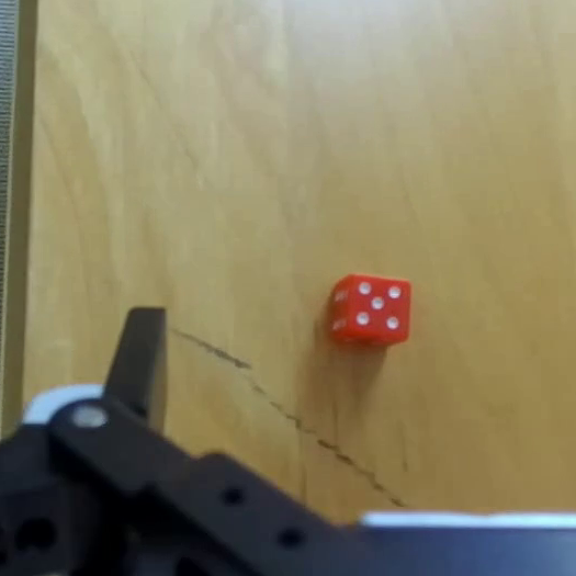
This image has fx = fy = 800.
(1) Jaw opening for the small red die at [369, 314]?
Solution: 20 mm.
